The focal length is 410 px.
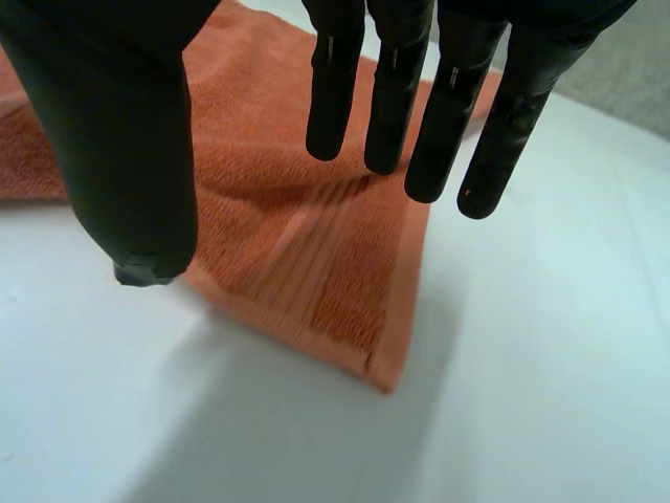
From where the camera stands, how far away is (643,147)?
516mm

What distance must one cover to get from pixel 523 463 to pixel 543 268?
0.435ft

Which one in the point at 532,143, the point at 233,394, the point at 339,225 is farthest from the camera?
the point at 532,143

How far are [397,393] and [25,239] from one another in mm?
165

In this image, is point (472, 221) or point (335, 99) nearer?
point (335, 99)

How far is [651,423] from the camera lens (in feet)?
0.615

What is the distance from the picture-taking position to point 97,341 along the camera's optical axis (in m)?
0.146

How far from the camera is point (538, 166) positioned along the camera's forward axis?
1.212ft

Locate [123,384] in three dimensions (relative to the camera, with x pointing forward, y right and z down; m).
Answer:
(0.138, -0.070, 0.046)

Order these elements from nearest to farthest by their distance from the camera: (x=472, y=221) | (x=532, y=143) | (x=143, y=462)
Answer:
(x=143, y=462) < (x=472, y=221) < (x=532, y=143)

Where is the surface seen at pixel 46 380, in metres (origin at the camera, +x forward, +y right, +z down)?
(0.132, -0.092, 0.043)

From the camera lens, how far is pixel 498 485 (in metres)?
0.148

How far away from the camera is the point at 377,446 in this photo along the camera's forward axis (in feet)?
0.478

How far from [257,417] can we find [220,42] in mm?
326

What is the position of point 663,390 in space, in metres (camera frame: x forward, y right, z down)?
(0.205, 0.166, 0.071)

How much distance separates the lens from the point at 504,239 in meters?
0.267

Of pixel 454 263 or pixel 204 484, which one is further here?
pixel 454 263

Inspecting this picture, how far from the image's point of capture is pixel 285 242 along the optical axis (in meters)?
0.204

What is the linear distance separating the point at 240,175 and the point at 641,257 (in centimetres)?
28.9

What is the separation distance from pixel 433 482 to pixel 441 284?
3.98 inches

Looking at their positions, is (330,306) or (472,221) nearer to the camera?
(330,306)

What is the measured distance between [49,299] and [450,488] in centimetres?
16.1

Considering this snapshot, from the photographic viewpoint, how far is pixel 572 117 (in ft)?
1.724
